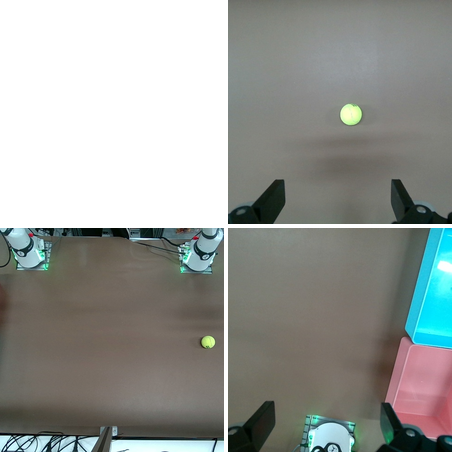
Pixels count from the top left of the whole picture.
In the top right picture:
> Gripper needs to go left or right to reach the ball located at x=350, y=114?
right
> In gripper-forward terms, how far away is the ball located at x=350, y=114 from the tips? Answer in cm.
37 cm
